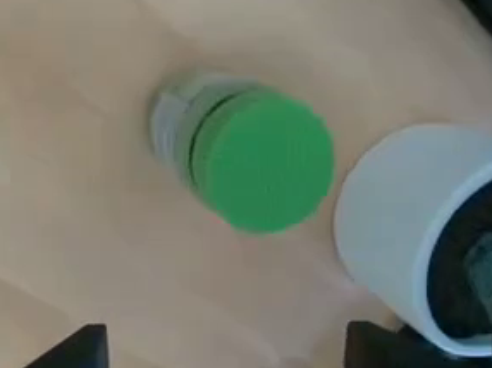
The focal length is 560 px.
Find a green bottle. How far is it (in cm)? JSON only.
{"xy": [246, 152], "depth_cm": 17.1}
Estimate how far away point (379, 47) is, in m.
0.250
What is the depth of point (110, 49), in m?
0.232
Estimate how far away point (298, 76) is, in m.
0.249
